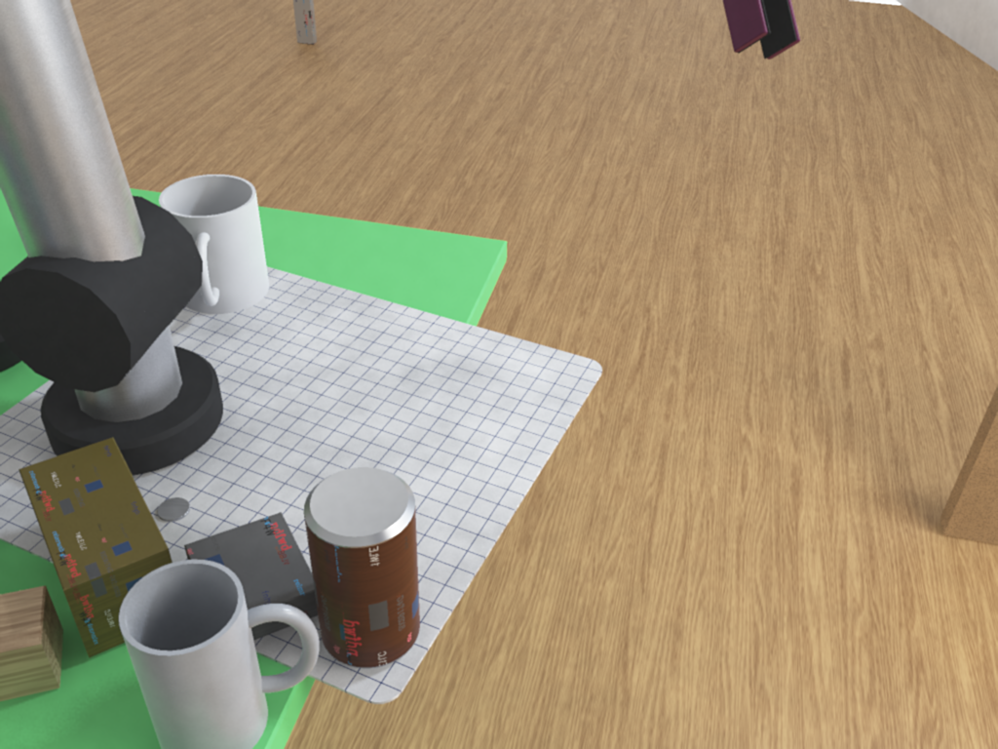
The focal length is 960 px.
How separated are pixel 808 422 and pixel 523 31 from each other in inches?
102.57

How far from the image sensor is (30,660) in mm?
585

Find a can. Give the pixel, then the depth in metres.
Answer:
[364,565], 0.558 metres

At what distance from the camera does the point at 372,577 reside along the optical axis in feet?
1.86

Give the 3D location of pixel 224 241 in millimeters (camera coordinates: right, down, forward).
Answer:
(-255, -124, 895)

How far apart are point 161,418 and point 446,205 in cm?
214.0

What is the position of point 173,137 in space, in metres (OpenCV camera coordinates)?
(-1.065, -0.774, 3.154)

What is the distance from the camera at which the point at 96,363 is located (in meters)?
0.69

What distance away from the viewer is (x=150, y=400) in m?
0.76

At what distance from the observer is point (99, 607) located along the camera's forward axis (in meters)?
0.60

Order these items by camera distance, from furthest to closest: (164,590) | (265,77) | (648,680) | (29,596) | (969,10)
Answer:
(969,10) → (265,77) → (648,680) → (29,596) → (164,590)

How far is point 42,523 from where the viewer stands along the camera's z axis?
62.4 centimetres

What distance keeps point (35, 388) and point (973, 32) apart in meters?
4.20

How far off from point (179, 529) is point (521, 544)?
111.9cm

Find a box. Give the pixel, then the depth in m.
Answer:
[95, 534], 0.617 m

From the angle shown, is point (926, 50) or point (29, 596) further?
point (926, 50)

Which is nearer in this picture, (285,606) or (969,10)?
(285,606)

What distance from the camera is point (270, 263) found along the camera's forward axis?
1020mm

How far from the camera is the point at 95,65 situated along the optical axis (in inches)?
143.73
